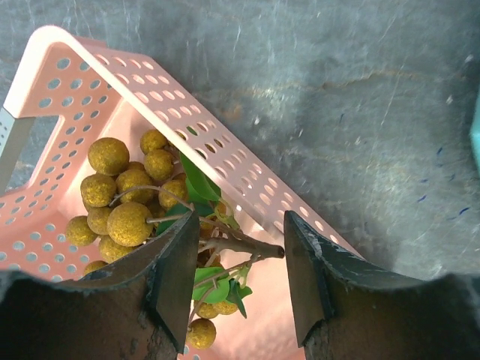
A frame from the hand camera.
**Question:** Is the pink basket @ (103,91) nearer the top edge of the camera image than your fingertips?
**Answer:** yes

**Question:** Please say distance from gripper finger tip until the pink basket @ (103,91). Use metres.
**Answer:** 0.149

